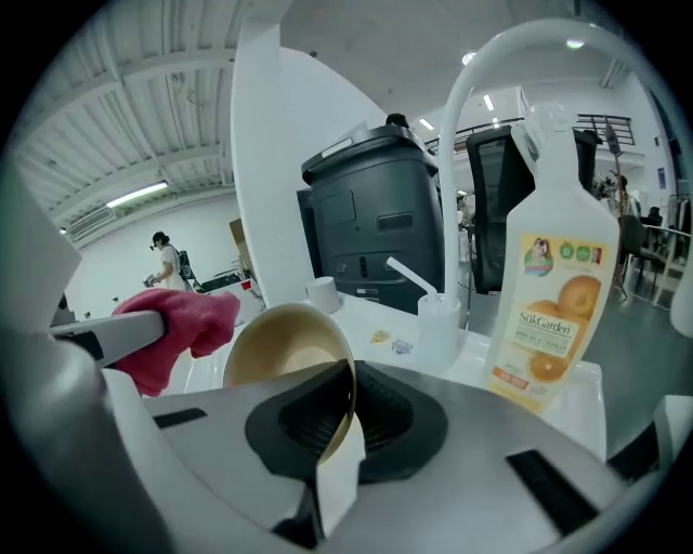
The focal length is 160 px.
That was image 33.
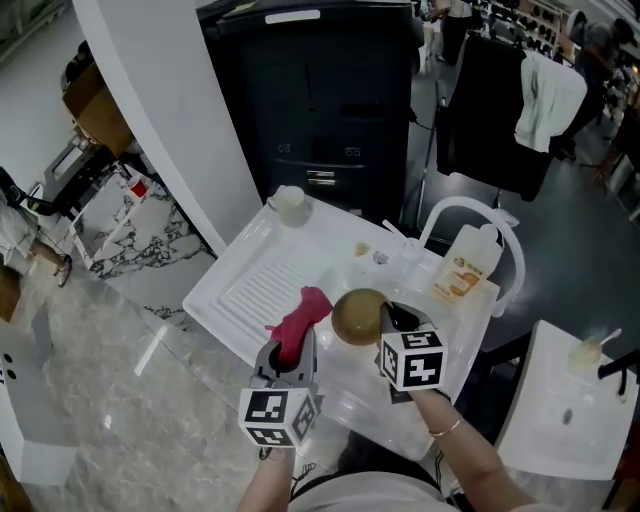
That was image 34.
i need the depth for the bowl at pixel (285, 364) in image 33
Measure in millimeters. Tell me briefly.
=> 143 mm.
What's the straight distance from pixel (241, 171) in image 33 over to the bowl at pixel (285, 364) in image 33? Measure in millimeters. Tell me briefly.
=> Just about 756 mm.
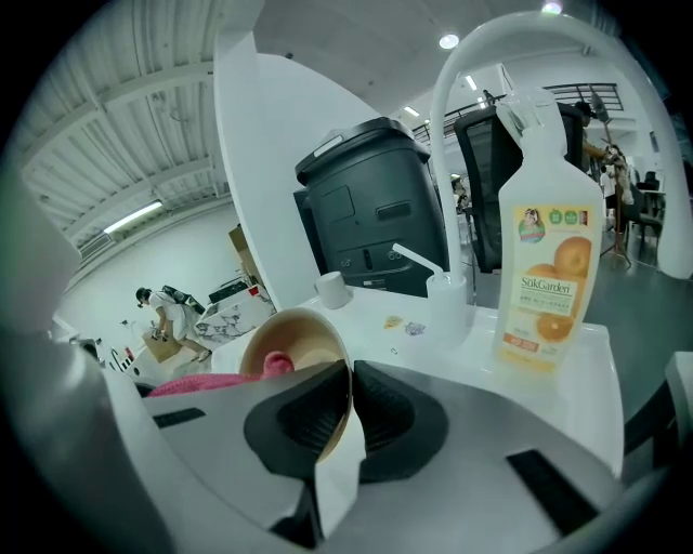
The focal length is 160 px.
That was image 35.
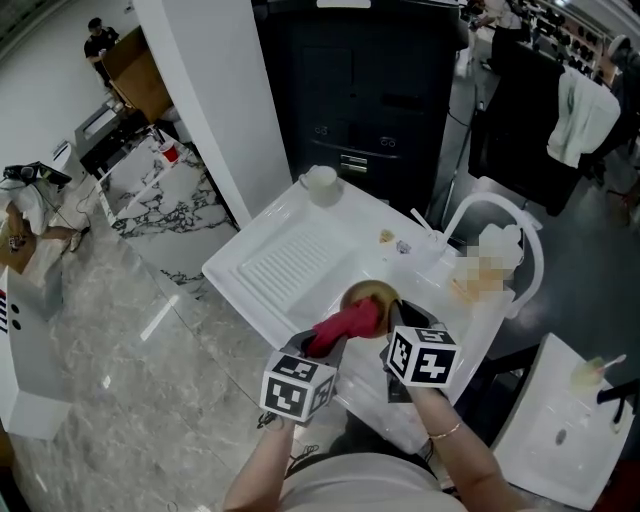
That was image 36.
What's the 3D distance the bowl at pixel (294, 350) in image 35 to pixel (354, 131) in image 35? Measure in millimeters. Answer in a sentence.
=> I'd say 649 mm.
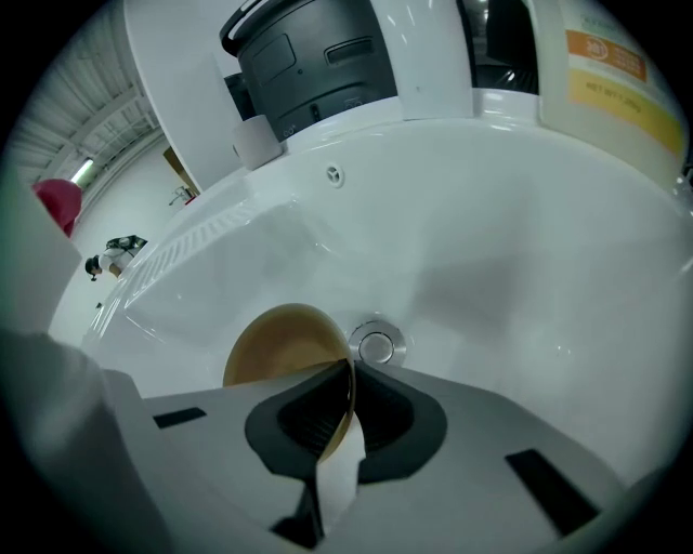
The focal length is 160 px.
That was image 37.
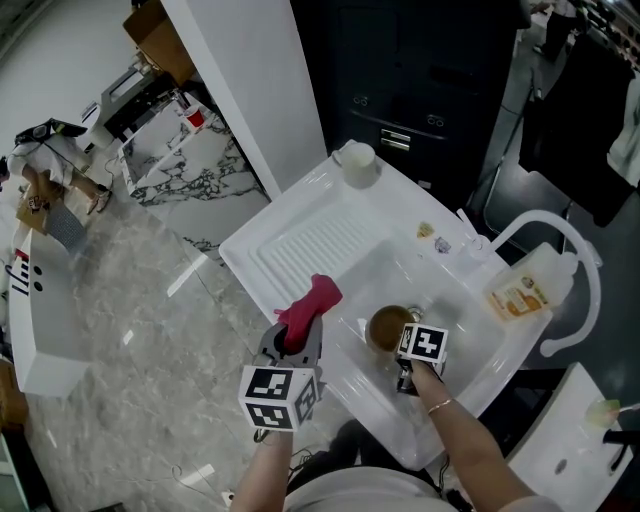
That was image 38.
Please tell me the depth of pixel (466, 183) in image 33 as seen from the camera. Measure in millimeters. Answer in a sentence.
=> It's roughly 3505 mm from the lens.
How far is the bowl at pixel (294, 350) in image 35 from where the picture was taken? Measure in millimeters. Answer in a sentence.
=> The depth is 143 mm.
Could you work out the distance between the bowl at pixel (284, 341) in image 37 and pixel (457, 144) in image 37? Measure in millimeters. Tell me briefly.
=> Close to 193 mm.
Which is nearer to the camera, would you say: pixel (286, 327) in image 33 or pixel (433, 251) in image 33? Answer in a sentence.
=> I'd say pixel (286, 327) in image 33.
